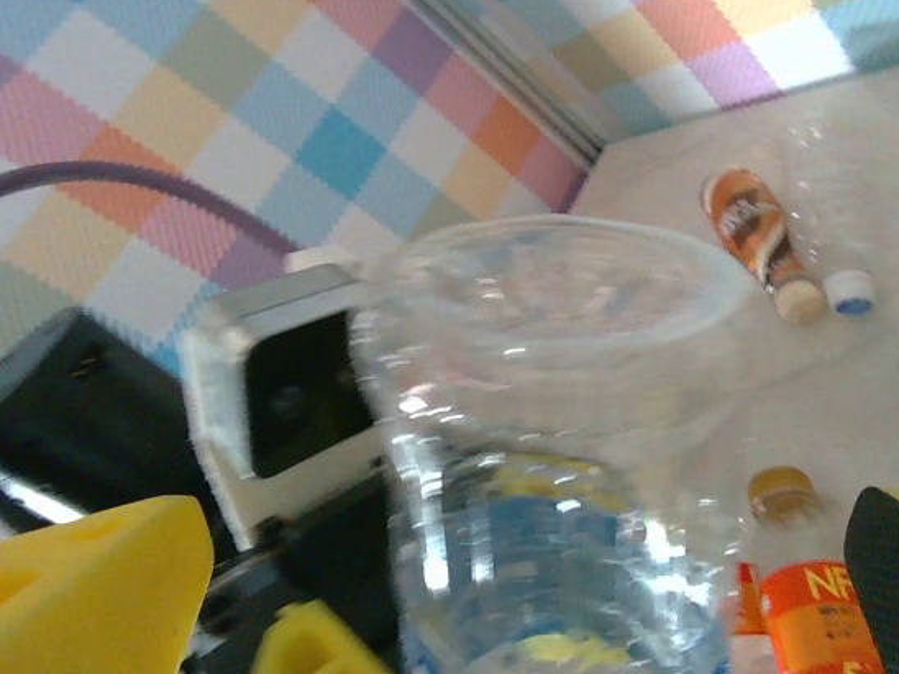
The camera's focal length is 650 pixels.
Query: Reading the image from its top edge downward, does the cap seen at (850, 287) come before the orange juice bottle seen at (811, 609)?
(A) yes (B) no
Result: A
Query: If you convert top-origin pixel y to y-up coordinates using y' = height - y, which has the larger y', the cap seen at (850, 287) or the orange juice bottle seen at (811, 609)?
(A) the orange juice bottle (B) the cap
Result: B
